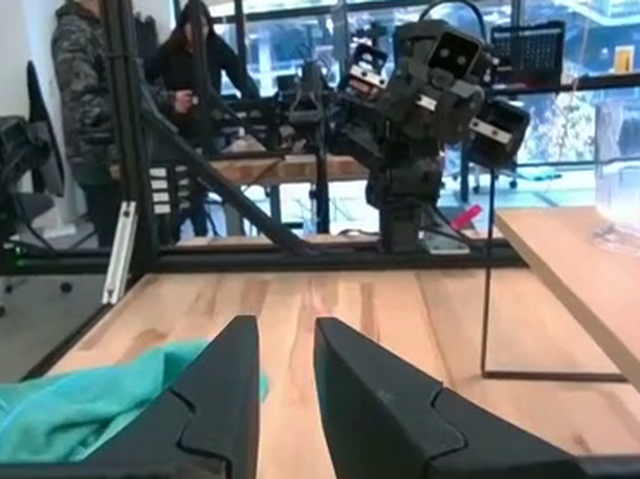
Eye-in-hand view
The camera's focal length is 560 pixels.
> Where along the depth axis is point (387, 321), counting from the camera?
24.4 in.
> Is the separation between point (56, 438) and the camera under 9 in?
Nope.
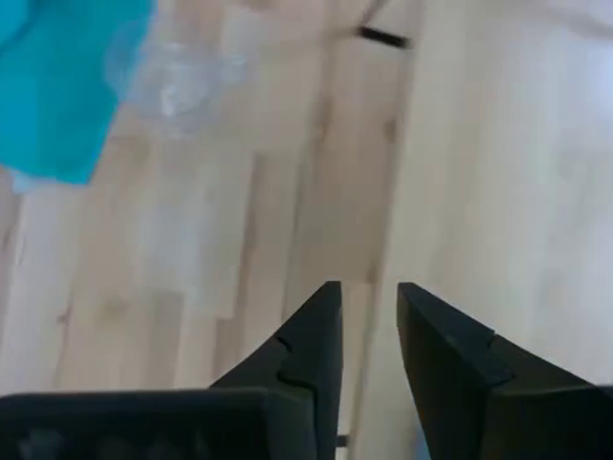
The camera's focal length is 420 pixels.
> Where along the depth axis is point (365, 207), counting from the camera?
16.1 in.
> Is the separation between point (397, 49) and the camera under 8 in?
Nope.
